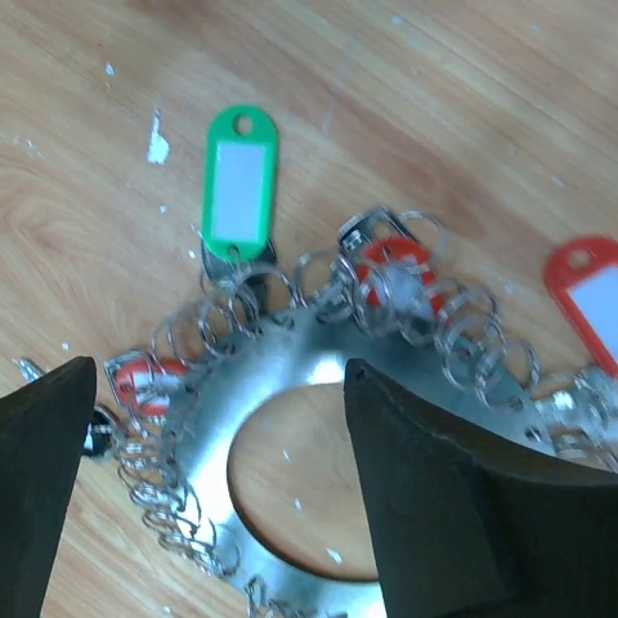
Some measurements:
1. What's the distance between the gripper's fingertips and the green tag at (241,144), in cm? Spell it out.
seven centimetres
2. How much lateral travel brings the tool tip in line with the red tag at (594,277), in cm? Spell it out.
right: eleven centimetres
